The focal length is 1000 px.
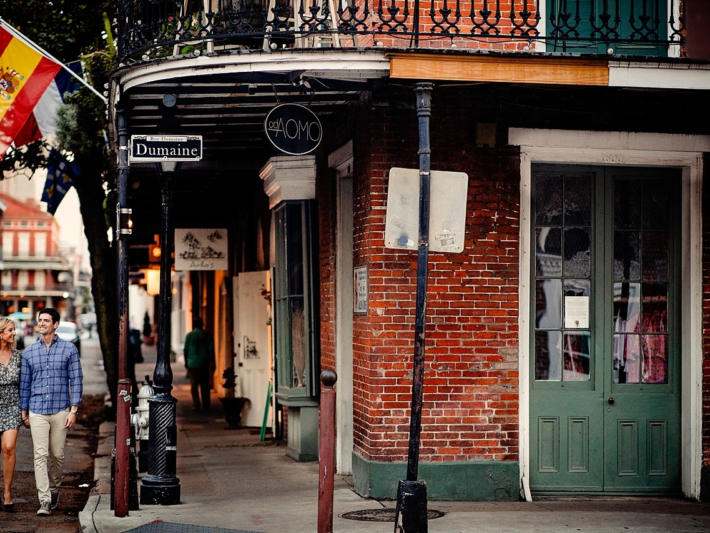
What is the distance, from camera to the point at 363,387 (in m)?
9.41

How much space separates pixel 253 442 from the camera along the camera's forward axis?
47.3 feet

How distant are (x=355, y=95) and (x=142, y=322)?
2703 inches

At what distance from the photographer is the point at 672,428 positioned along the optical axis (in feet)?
31.7

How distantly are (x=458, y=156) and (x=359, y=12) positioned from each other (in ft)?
5.37

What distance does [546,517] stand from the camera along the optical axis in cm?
845

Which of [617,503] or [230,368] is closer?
[617,503]

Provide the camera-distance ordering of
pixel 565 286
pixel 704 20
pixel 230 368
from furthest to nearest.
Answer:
pixel 230 368, pixel 565 286, pixel 704 20

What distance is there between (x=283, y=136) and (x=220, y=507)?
343 cm

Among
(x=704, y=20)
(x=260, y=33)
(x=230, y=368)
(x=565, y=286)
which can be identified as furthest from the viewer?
(x=230, y=368)

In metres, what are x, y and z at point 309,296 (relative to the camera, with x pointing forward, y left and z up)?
(11.84, 0.54, -0.36)

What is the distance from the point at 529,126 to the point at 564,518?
355cm

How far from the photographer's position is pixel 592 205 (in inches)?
377

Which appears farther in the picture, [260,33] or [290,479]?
[290,479]

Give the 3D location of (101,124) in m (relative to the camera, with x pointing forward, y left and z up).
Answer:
(15.38, 3.91, 2.20)

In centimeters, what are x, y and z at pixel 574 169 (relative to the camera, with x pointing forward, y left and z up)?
(959, -211, 93)

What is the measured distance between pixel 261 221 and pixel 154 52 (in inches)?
252

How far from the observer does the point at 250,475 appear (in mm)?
11253

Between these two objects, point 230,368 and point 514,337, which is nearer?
point 514,337

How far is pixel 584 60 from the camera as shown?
8031 millimetres

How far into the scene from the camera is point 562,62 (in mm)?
8007

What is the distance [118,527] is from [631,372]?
497 cm

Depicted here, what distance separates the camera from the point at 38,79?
34.5 feet
